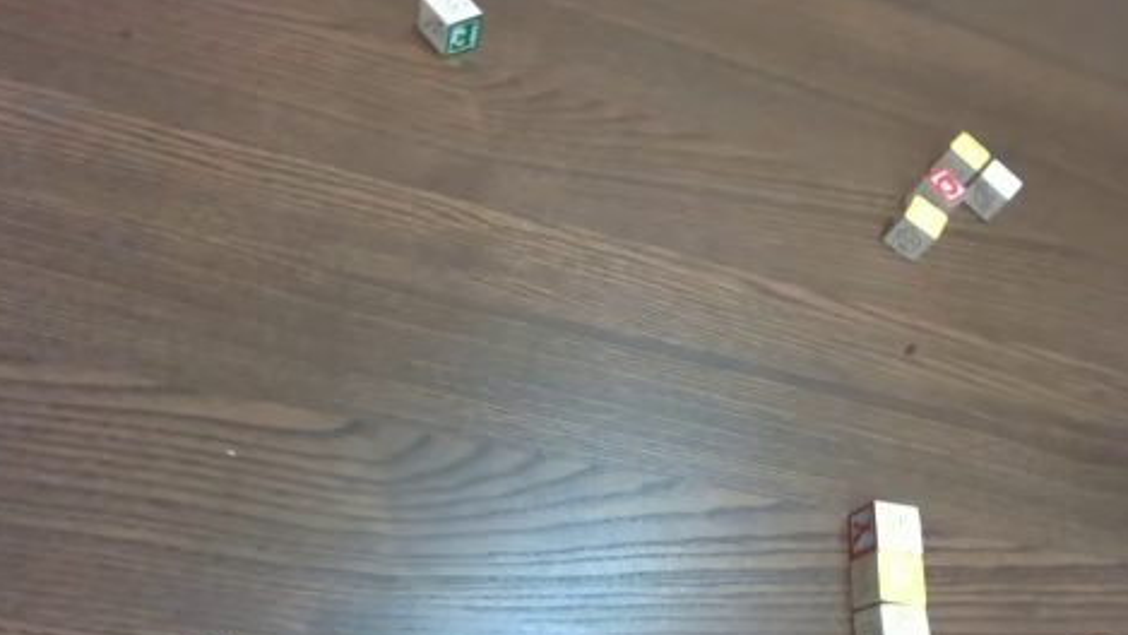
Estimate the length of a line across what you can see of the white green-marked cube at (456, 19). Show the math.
Physical span ≈ 4.2 cm
Opposite edges: (419, 19), (482, 19)
Span in the image = 482 - 419 = 63 px
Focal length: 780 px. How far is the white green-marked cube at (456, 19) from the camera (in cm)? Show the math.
Depth = focal length × physical span / span in the image = 780 × 4.2 / 63 = 52.0 cm
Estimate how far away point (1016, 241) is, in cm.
64.9
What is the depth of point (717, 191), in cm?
56.6
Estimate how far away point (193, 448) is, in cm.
38.5
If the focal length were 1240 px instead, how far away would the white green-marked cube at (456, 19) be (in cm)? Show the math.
Depth = focal length × physical span / span in the image = 1240 × 4.2 / 63 = 82.7 cm
